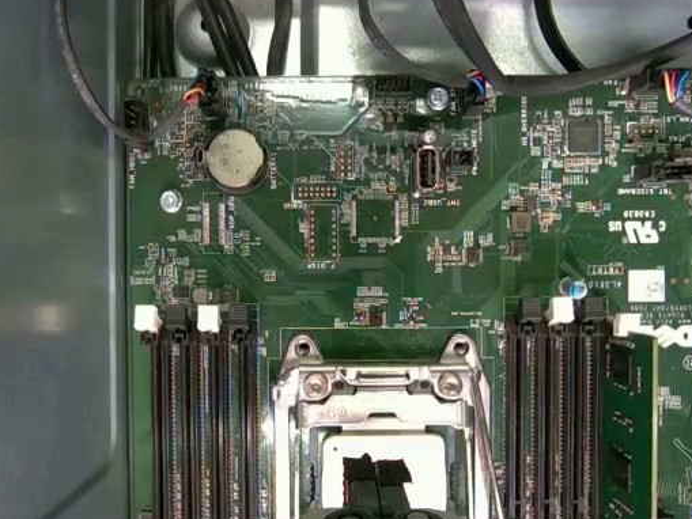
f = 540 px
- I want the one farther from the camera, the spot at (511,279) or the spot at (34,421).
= spot at (511,279)
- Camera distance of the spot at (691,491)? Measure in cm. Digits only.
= 18.9
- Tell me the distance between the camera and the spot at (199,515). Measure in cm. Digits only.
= 18.6
